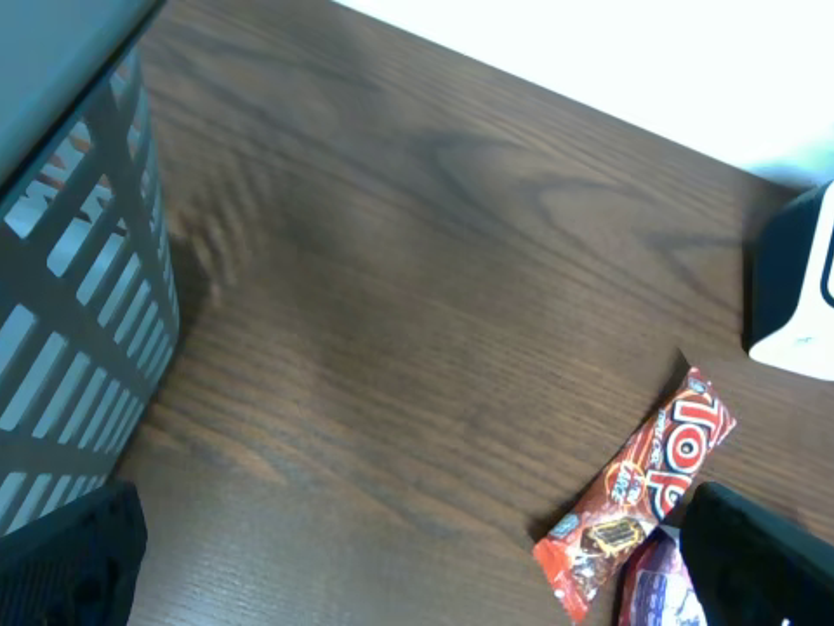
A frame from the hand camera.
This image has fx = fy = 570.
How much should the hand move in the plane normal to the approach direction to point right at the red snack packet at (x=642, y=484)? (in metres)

right 0.142 m; down 0.175 m

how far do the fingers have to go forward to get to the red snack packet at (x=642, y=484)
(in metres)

0.195 m

